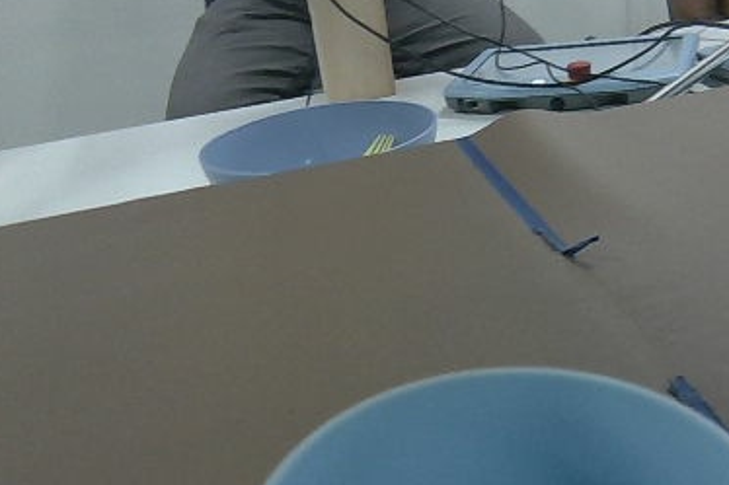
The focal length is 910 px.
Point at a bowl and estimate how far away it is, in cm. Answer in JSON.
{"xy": [312, 135], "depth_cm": 82.2}
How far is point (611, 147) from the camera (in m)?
0.604
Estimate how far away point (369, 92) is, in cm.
122.0
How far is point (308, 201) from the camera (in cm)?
58.5
